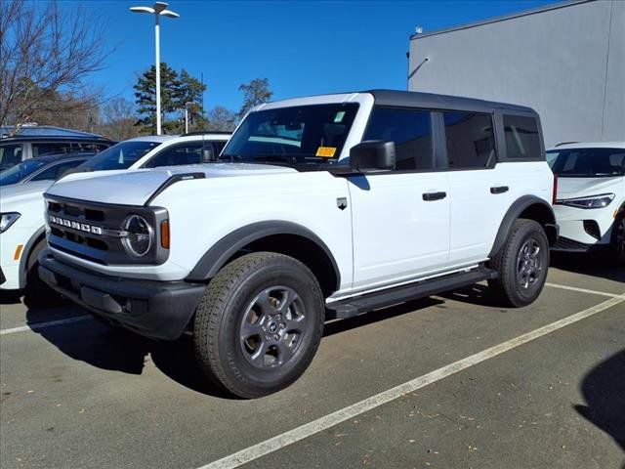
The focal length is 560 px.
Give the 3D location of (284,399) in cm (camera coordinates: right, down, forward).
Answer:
(-18, 105, 356)

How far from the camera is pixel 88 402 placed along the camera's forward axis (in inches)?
139

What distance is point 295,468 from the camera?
2775 millimetres

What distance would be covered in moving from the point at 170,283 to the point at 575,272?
618 cm

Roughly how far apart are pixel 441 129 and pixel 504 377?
6.86 ft

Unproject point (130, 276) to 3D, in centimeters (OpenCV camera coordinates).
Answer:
(-105, 24, 321)

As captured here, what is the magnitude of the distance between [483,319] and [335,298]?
1.89 metres

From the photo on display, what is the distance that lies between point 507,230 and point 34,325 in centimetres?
444

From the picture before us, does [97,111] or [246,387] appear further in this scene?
[97,111]

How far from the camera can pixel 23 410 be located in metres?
3.44

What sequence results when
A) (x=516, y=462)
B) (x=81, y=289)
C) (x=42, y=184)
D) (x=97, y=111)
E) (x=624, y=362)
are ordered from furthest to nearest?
(x=97, y=111) > (x=42, y=184) > (x=624, y=362) > (x=81, y=289) > (x=516, y=462)

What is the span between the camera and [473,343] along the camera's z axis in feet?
15.0

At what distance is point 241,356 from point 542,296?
4025mm

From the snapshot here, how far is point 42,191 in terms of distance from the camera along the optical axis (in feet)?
18.5

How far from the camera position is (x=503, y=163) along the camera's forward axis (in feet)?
17.2

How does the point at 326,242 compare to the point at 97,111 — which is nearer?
the point at 326,242

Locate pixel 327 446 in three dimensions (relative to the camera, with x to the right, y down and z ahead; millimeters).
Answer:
(81, 1129, 2979)

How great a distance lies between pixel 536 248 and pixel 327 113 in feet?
8.85

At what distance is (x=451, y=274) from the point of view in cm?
494

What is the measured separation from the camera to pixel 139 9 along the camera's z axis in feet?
56.2

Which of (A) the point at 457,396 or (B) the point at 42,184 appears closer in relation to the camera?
(A) the point at 457,396

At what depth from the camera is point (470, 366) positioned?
4.05m

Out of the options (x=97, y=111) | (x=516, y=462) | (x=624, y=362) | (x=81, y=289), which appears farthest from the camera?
(x=97, y=111)
